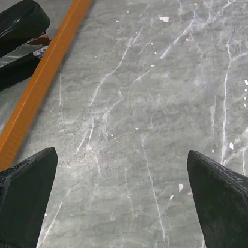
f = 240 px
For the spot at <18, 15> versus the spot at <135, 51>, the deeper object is the spot at <135, 51>.
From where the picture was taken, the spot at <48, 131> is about 24.8 cm away.
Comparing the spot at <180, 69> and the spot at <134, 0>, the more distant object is the spot at <134, 0>.
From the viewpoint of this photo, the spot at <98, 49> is 29.6 cm away.
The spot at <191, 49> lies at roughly 29.1 cm from the camera.
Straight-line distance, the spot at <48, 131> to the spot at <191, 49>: 19.7 cm.
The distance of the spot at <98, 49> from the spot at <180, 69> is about 10.5 cm.
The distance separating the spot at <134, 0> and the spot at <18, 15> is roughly 17.6 cm.
